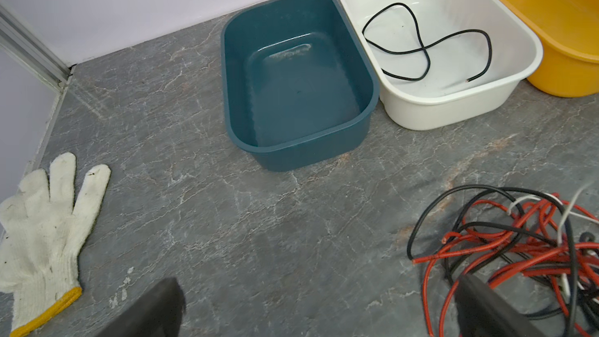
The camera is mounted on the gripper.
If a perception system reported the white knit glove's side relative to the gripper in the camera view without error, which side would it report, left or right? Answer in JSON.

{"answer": "left"}

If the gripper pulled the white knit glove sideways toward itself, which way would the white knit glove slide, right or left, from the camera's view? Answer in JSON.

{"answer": "right"}

